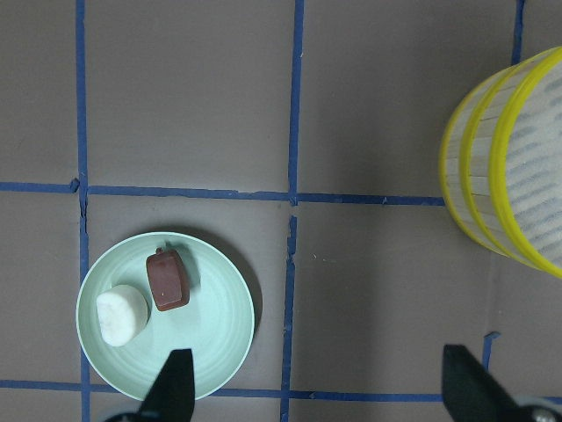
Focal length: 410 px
the plate @ (213, 325) ahead of fingertips along the approach axis - 31.2 centimetres
the plate @ (213, 325) side-to-side offset relative to the gripper - 9.7 centimetres to the left
